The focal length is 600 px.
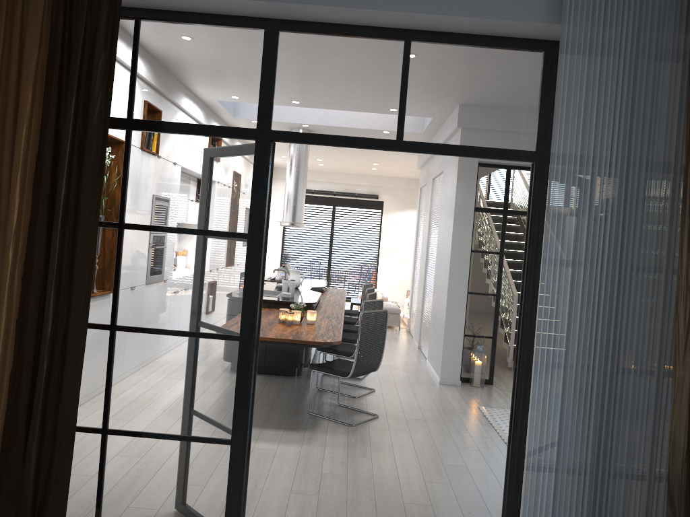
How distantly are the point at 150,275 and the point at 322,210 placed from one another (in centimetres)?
1278

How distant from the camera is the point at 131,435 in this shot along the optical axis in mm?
2992

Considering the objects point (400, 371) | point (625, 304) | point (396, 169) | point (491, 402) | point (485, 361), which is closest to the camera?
point (625, 304)

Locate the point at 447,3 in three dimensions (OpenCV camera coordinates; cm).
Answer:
(47, -110, 275)

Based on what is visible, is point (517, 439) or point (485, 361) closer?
point (517, 439)

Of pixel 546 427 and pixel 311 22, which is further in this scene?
pixel 311 22

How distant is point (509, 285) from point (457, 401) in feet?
9.17

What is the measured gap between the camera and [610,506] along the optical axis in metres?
2.70

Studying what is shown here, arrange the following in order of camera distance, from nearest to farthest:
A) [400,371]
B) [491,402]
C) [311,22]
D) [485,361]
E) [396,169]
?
1. [311,22]
2. [491,402]
3. [485,361]
4. [400,371]
5. [396,169]

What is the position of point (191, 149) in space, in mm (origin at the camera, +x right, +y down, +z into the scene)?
(-770, -466, 2986)

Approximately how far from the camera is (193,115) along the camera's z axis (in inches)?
118

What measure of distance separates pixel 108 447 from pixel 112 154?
1471mm

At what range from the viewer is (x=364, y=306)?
6.20m

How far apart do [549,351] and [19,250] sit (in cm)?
244

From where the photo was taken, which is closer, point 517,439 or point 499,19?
point 499,19

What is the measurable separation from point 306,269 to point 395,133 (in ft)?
42.9

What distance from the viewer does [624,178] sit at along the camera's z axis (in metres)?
2.69

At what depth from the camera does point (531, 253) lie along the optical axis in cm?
296

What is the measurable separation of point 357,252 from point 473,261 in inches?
341

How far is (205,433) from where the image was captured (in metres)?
2.99

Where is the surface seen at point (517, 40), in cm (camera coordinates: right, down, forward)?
(85, -100, 295)

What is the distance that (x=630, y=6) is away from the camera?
8.86ft

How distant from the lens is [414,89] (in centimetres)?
297
